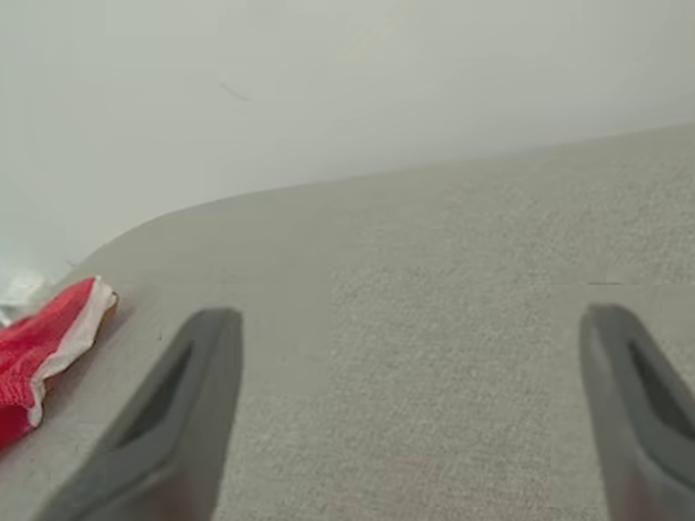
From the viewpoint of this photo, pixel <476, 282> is 12.8 inches away.
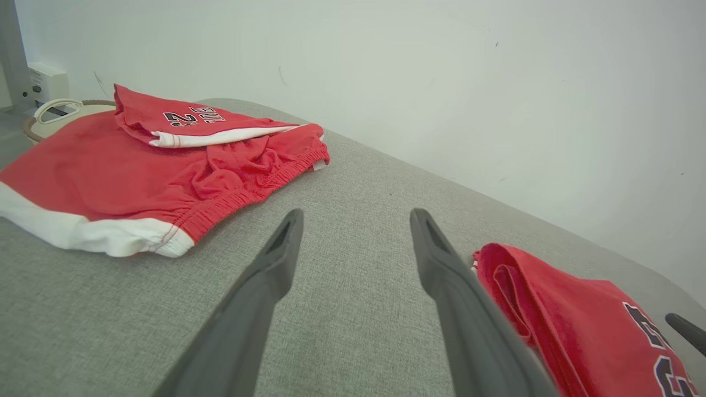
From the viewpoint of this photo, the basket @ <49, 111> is 23.9 inches away.
